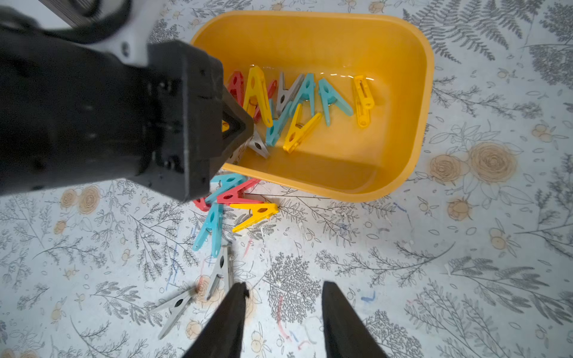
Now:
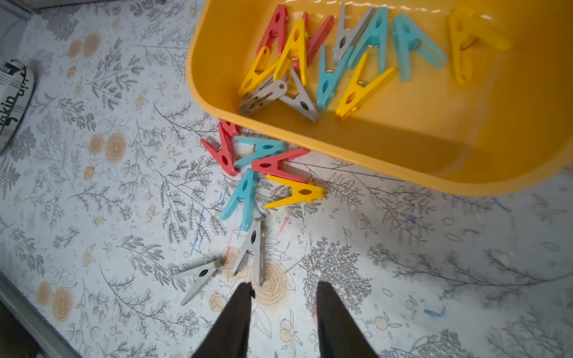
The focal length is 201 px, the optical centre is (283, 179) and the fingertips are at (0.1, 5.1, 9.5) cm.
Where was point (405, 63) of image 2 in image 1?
[326, 113]
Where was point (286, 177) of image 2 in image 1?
[245, 203]
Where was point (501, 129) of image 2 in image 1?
[390, 155]
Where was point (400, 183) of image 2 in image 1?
[332, 201]
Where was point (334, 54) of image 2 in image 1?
[277, 107]
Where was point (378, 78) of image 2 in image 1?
[310, 120]
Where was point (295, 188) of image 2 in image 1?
[254, 209]
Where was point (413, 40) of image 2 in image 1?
[331, 97]
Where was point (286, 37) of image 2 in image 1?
[242, 94]
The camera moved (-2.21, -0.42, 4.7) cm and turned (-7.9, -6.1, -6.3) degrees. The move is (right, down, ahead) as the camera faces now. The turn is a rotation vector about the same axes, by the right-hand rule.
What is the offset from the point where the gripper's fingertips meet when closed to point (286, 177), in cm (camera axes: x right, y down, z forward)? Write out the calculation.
Match in image 1: (245, 203)
Lens distortion: small
With the camera's turn undone = (245, 203) rotated by (7.9, 6.1, 6.3) degrees = (266, 172)
Shift in x = 266 − 286 = -20 px
Pixels from centre = 266 − 283 = -17 px
Depth = (focal length × move right − pixels from centre × move ahead) / shift = (201 × (-2.21) − (-17) × 4.7) / (-20) = (-444.21 − (-79.9)) / (-20) = -364.31 / (-20) = 18.2 cm
Right of the camera = (x − centre x) × depth / focal length = (286 − 283) × 18.2 / 201 = 0.3 cm
Down from the camera = (y − centre y) × depth / focal length = (177 − 179) × 18.2 / 201 = -0.2 cm
Offset = (right, down, depth) − fingertips = (0.3, -0.2, 18.2) − (0.1, 5.1, 9.5) = (0.2, -5.3, 8.7) cm
Between the fingers? no
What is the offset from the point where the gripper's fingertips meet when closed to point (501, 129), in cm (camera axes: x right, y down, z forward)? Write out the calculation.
Match in image 1: (390, 155)
Lens distortion: small
With the camera's turn undone = (390, 155) rotated by (7.9, 6.1, 6.3) degrees = (426, 138)
Shift in x = 426 − 501 = -75 px
Pixels from centre = 426 − 283 = 143 px
Depth = (focal length × move right − pixels from centre × move ahead) / shift = (201 × (-2.21) − 143 × 4.7) / (-75) = (-444.21 − 672.1) / (-75) = -1116.31 / (-75) = 14.9 cm
Right of the camera ≈ 16.2 cm
Down from the camera ≈ -3.5 cm
Offset = (right, down, depth) − fingertips = (16.2, -3.5, 14.9) − (0.1, 5.1, 9.5) = (16.1, -8.6, 5.4) cm
Between the fingers? no
